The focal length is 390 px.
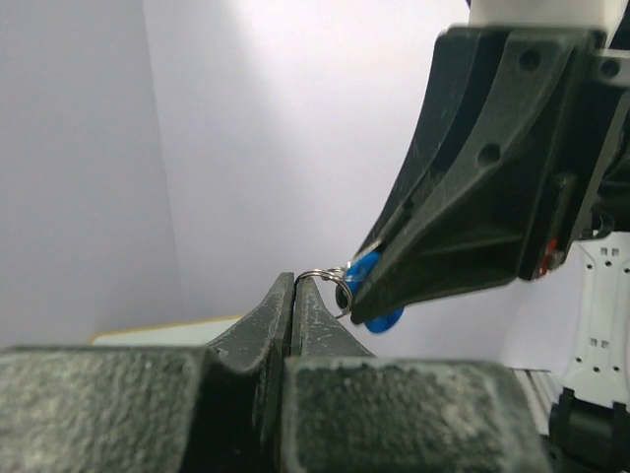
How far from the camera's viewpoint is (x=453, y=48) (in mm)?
157

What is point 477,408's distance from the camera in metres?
0.03

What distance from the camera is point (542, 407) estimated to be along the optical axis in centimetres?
64.7

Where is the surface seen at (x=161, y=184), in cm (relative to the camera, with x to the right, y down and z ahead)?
(-33.9, -12.2, 85.7)

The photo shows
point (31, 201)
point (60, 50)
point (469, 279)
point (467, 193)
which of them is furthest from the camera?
point (60, 50)

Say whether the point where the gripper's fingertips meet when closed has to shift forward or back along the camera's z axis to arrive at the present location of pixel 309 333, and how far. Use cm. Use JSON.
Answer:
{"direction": "back", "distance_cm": 6.0}

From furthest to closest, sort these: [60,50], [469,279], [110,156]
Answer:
[110,156], [60,50], [469,279]

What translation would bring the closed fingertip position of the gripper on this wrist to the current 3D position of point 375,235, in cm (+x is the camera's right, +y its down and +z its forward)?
(2.4, -2.1, 1.2)

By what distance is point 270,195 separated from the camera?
813mm

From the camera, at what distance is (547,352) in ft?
2.41

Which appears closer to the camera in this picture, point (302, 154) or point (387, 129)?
point (387, 129)

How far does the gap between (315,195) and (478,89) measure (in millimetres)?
638

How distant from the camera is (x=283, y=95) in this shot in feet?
2.49

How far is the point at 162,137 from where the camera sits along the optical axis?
0.85 meters

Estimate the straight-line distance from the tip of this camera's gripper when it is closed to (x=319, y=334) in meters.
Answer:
0.06

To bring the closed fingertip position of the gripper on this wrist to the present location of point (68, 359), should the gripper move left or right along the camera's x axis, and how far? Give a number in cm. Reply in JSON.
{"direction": "left", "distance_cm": 2.4}

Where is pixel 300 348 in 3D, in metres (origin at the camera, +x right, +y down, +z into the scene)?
(-0.003, 0.023, 0.081)

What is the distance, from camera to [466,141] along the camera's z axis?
5.80 inches

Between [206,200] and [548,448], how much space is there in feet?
2.42

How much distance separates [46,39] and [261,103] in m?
0.36

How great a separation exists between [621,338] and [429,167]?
41.0cm

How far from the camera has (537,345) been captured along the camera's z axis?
2.413 feet

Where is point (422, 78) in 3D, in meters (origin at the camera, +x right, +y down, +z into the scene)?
(0.195, -0.288, 0.687)

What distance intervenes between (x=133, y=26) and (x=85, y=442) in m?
0.93

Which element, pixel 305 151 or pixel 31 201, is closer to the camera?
pixel 31 201

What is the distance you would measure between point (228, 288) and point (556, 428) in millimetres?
664

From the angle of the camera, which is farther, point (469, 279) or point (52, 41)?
point (52, 41)
